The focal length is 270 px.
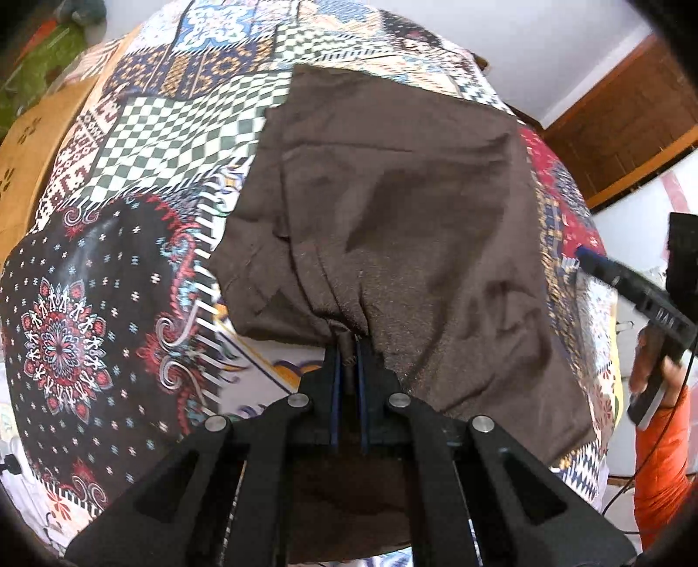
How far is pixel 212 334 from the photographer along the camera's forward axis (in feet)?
0.43

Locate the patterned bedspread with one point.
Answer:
[109,271]

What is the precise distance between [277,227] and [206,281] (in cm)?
5.3

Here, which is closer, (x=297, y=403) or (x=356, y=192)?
(x=297, y=403)

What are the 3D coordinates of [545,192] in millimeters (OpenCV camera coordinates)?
(227, -103, 240)

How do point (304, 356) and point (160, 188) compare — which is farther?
point (160, 188)

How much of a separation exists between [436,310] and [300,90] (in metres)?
0.20

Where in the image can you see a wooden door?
(628, 112)

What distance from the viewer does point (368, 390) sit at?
8.4 centimetres

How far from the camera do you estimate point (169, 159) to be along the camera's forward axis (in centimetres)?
18.7

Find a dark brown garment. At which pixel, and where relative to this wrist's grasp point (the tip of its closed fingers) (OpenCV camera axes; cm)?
[393,210], offset (2.4, -7.4, 1.2)

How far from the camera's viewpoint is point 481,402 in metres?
0.12

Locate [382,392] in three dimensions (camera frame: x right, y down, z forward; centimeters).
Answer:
(1.1, 3.7, 8.3)

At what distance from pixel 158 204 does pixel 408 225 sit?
0.17 m

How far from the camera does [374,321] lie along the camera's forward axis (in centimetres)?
12.1

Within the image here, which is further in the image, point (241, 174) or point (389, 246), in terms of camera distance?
point (241, 174)

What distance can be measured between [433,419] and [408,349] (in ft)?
0.17

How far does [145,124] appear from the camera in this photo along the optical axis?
214 millimetres

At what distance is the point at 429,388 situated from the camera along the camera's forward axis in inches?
4.51

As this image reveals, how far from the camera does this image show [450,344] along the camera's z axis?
0.12 m
